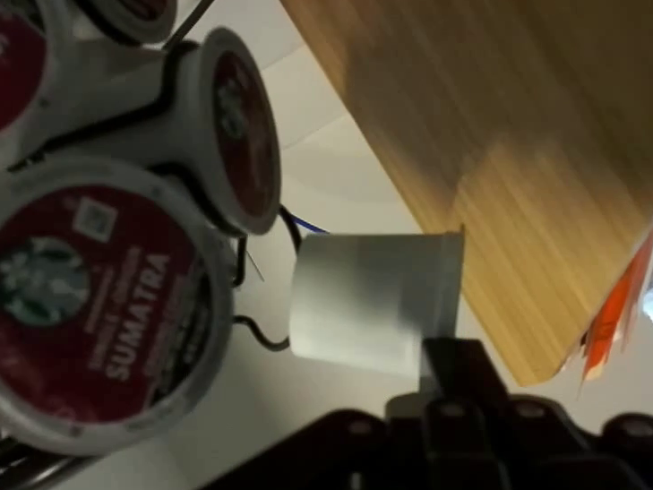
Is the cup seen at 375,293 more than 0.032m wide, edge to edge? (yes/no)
yes
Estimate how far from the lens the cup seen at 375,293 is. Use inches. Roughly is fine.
7
